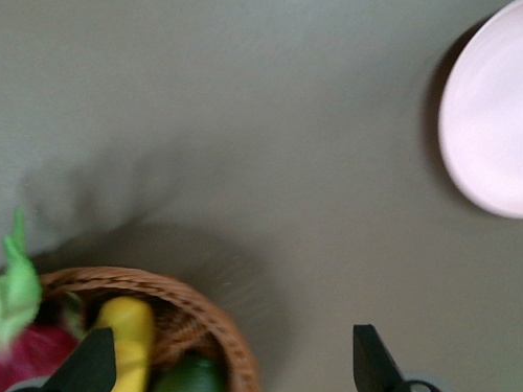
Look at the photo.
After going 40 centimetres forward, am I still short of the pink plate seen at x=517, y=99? No.
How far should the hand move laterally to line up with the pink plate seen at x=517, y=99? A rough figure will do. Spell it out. Right twenty-four centimetres.
